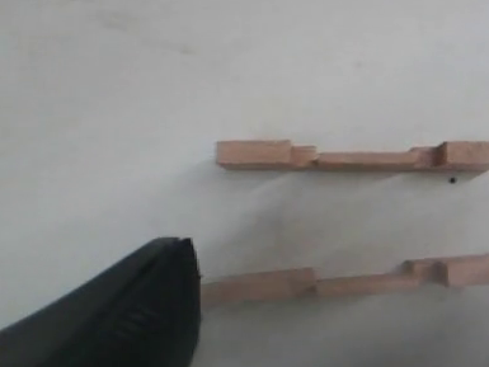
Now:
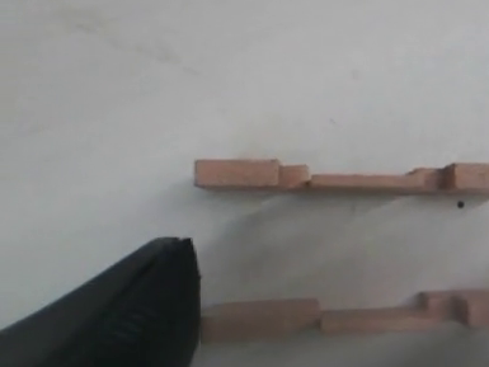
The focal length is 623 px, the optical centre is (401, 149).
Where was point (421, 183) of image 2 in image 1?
[415, 160]
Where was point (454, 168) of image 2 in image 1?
[445, 146]
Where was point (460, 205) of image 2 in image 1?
[452, 180]
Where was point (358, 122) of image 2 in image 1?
[359, 108]
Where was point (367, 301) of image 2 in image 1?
[368, 266]
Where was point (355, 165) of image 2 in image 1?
[356, 146]
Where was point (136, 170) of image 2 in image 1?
[163, 152]
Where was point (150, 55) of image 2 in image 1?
[173, 49]
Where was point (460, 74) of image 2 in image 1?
[450, 63]
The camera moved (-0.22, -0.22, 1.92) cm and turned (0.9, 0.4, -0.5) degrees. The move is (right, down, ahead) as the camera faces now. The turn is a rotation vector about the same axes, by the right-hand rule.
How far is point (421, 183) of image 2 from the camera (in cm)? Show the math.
In image 1: (415, 160)
Lens distortion: small
Without the rotation = (415, 160) rotated by (-0.9, -0.4, 0.5) degrees = (411, 170)
Disparity in y = 170 - 183 = -13 px
Pixels from centre = 170 - 149 = 21 px
Depth = (focal length × move down - pixels from centre × move ahead) / disparity = (623 × (-0.22) - 21 × 1.92) / (-13) = (-137.06 - 40.32) / (-13) = -177.38 / (-13) = 13.6 cm
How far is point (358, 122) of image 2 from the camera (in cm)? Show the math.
In image 1: (359, 108)
Lens distortion: small
Without the rotation = (359, 108) rotated by (-0.9, -0.4, 0.5) degrees = (355, 117)
Disparity in y = 117 - 122 = -5 px, too small to triangulate
Depth by eye ≈ 16.3 cm
